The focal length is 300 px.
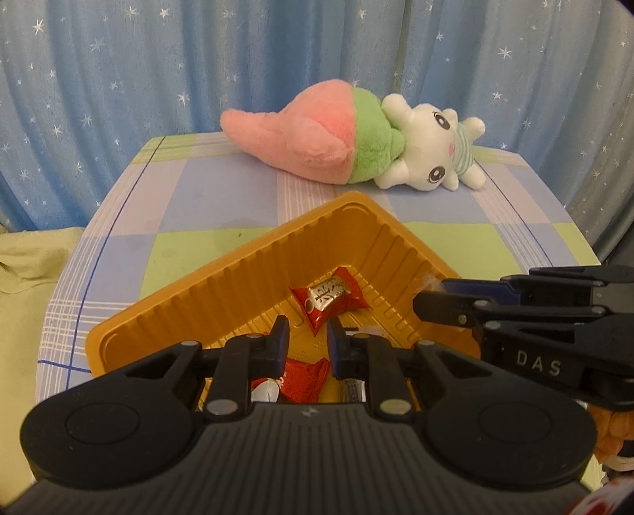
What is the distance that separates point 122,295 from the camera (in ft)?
0.87

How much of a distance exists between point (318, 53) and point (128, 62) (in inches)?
15.21

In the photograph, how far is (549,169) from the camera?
2.152 feet

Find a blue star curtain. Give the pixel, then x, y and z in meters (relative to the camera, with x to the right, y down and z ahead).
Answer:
(119,71), at (-0.378, -0.356, 0.414)

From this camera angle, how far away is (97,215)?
0.34 metres

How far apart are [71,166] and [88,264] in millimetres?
460

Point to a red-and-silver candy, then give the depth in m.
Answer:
[330, 298], 0.243 m

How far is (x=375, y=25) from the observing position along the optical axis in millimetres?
366

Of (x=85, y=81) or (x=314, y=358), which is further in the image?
(x=85, y=81)

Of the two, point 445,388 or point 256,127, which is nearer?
point 445,388

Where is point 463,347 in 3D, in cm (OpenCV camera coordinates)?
(12.7, 7.9, 21.2)

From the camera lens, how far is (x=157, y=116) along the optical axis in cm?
50.4

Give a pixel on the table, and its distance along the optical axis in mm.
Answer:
(190, 198), 370 mm

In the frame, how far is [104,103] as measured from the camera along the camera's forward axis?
460 mm

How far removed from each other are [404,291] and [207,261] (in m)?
0.20

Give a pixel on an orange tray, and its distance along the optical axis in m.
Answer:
(246, 273), 0.230 m

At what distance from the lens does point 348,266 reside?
297 mm

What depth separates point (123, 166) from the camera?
587mm

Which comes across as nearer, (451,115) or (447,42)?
(451,115)

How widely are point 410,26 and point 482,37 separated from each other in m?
0.17

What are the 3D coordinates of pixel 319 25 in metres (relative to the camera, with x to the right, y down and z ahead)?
(0.020, -0.449, 0.460)
